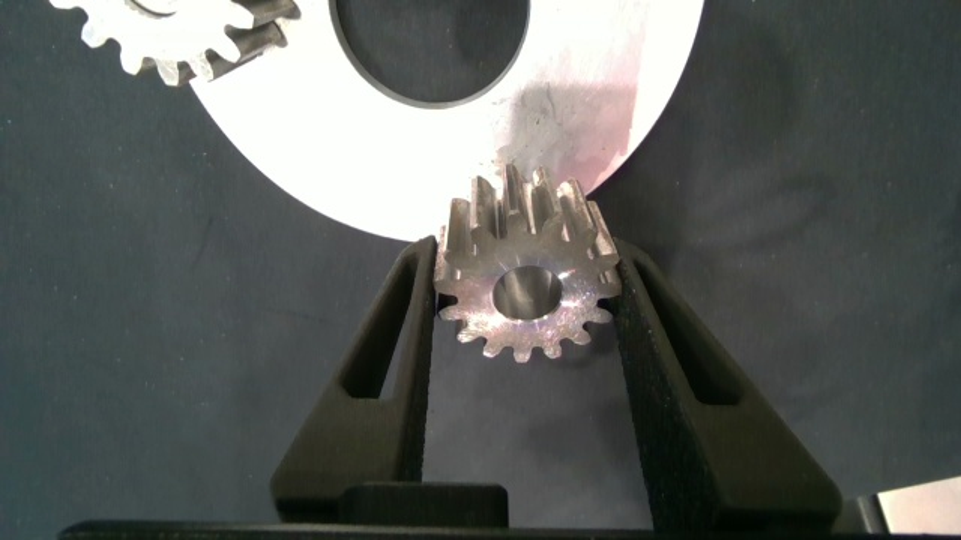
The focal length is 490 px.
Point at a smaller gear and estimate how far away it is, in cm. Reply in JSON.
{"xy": [530, 288], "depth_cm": 11.3}
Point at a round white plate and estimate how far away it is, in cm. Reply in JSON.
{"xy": [451, 135], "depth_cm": 14.4}
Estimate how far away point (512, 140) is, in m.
0.145
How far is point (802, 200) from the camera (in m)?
0.162
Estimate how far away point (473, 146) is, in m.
0.145
